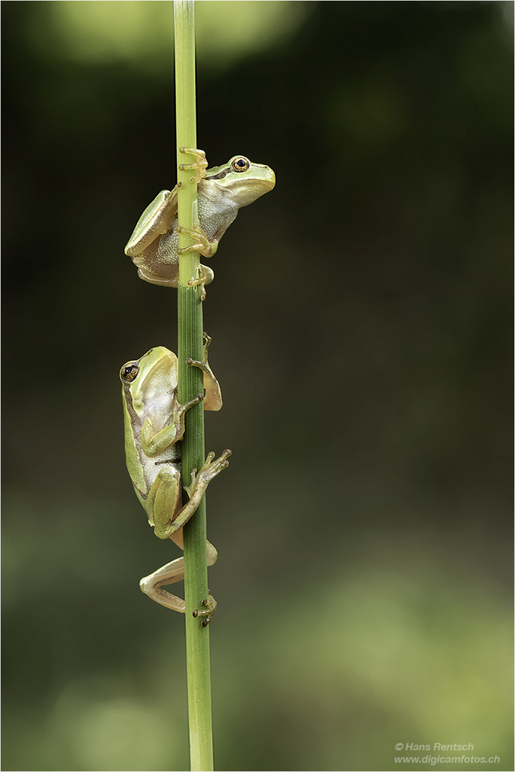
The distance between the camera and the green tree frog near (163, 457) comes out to 7.8 in.
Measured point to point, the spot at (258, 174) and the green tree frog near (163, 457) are 2.4 in apart.
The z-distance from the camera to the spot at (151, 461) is 7.8 in.
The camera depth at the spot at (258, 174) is 7.1 in.
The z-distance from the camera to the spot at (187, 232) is 6.6 in.
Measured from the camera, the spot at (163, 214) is 6.9 in away.
